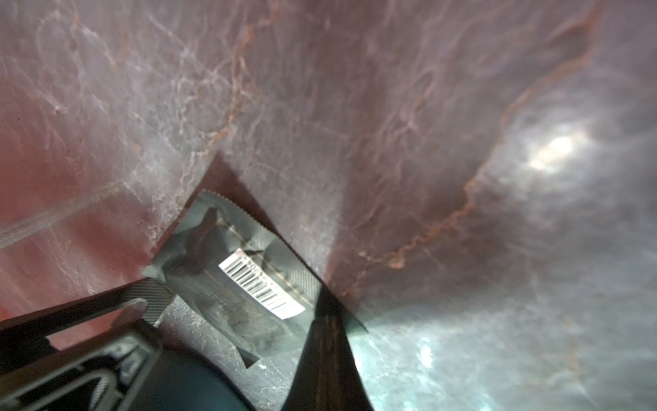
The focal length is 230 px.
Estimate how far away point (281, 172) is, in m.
0.07
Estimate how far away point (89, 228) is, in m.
0.14
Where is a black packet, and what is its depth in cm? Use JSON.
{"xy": [258, 304], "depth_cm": 10.6}
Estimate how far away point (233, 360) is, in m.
0.16
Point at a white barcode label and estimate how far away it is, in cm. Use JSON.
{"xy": [238, 266], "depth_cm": 9.7}
